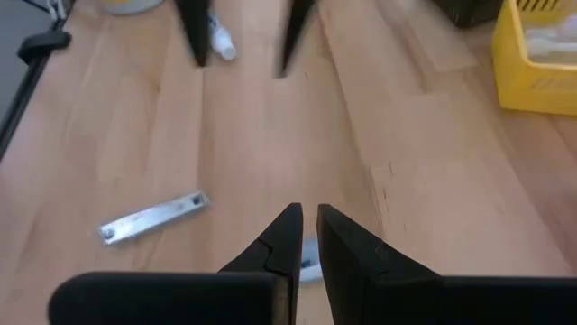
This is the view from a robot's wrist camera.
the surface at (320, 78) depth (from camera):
11.4 inches.
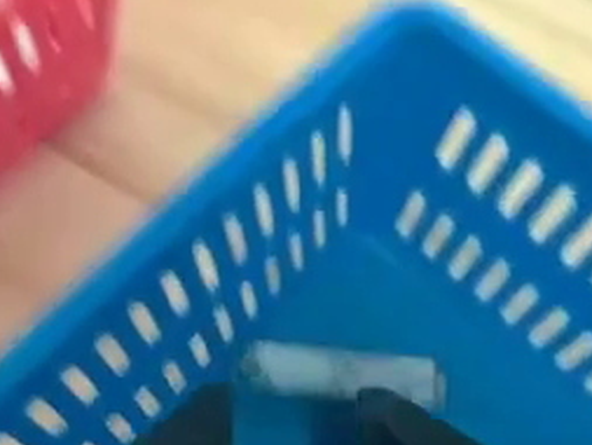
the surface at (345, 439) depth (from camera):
6.0 inches.
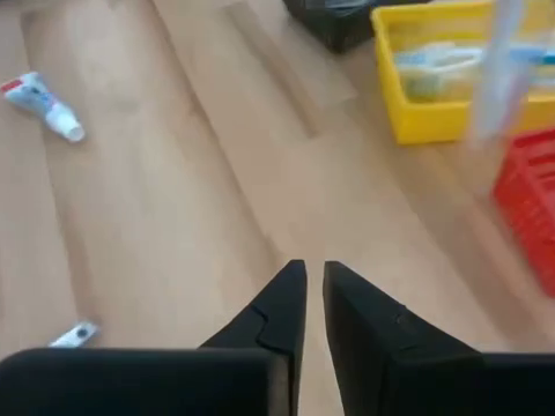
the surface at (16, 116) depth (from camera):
13.4 inches.
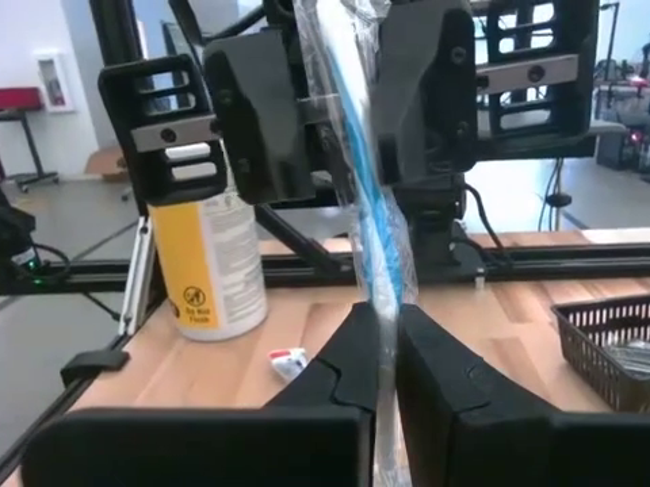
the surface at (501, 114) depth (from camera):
6.9 inches.
